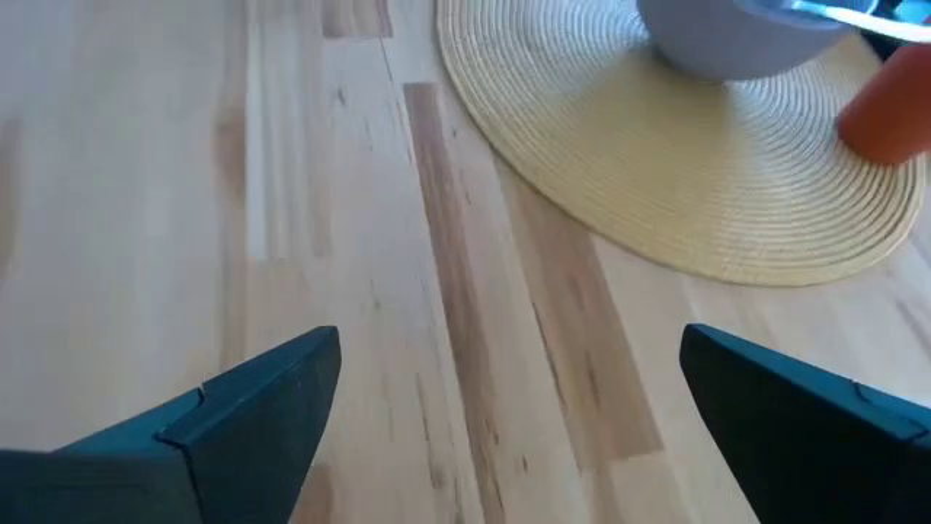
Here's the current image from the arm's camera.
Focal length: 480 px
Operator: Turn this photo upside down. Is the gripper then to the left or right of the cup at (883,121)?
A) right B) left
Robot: A
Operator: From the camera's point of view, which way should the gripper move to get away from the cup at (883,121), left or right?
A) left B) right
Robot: A
